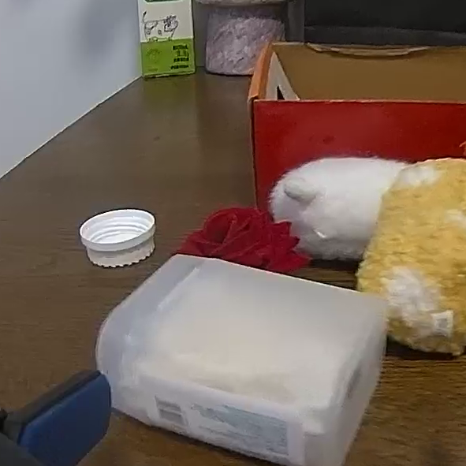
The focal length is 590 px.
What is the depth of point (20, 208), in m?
0.376
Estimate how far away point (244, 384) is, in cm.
17.2
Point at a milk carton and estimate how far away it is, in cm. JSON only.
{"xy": [166, 5], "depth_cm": 72.8}
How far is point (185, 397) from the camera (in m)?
0.175
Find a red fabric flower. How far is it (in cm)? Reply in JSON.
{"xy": [247, 238], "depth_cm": 25.3}
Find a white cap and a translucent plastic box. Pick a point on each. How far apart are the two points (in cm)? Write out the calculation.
White cap: pixel (117, 236), depth ~ 29.9 cm
Translucent plastic box: pixel (241, 356), depth ~ 17.8 cm
Difference in the image plane ~ 8.5 cm
Depth difference = 29.9 - 17.8 = 12.1 cm
Total distance = sqrt(difference in the image plane**2 + depth difference**2) = sqrt(8.5**2 + 12.1**2) = 14.8 cm
